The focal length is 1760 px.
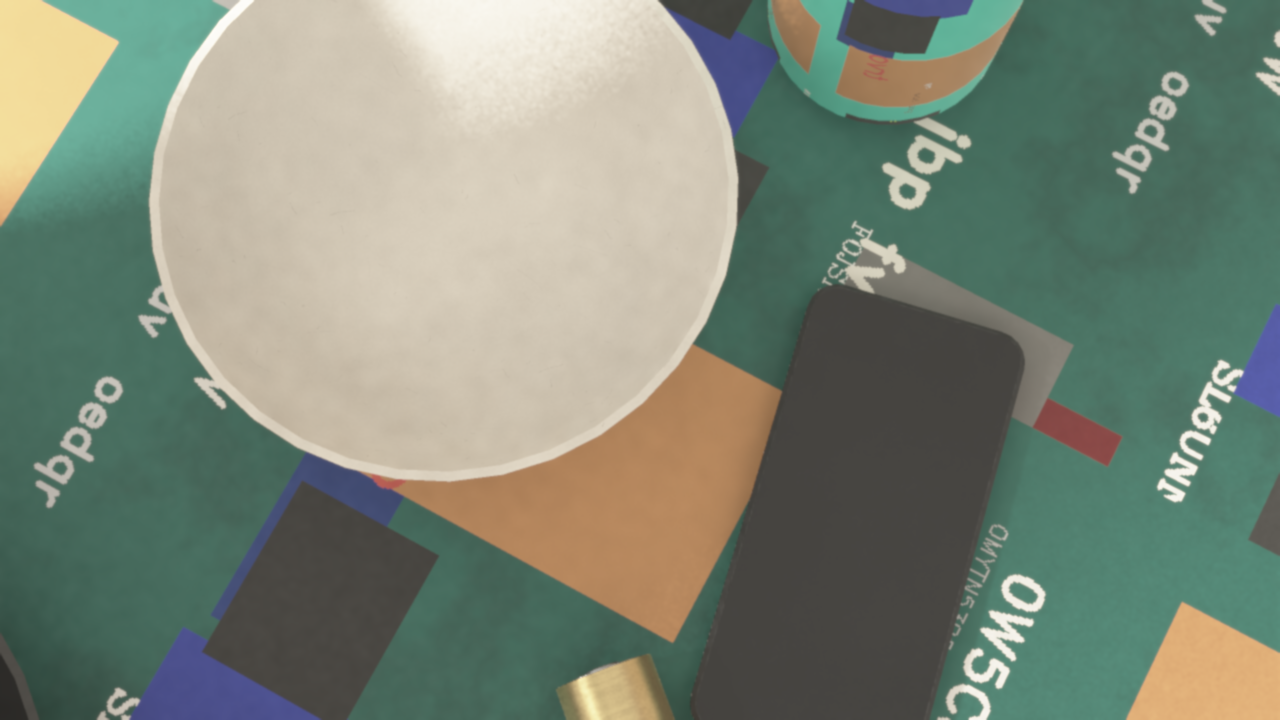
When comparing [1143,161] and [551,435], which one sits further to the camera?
[1143,161]

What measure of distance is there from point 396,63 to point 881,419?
210 mm

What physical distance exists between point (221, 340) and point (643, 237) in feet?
0.48

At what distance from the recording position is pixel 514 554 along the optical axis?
602mm

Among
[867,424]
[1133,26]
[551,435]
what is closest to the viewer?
[551,435]

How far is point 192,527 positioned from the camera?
604 mm

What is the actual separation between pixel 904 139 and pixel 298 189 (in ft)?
0.71

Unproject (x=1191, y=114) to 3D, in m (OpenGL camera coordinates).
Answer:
(0.199, 0.088, -0.635)

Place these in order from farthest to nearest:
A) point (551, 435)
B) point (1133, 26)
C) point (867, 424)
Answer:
point (1133, 26) → point (867, 424) → point (551, 435)

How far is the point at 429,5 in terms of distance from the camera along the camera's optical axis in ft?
1.99

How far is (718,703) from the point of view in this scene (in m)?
0.58

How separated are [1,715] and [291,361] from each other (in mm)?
148

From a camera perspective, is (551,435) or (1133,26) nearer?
(551,435)

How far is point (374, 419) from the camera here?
1.919ft

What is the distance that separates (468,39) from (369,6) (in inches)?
1.43

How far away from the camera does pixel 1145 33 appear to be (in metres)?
0.64

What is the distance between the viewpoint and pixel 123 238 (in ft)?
2.05

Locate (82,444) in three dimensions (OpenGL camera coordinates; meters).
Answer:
(-0.193, -0.029, -0.610)

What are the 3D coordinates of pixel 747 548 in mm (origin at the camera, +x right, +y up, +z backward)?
(36, -64, -594)

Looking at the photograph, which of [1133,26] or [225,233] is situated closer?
[225,233]

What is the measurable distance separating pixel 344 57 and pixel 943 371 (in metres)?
0.23

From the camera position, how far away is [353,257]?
2.034 feet

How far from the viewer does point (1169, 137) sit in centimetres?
63.3
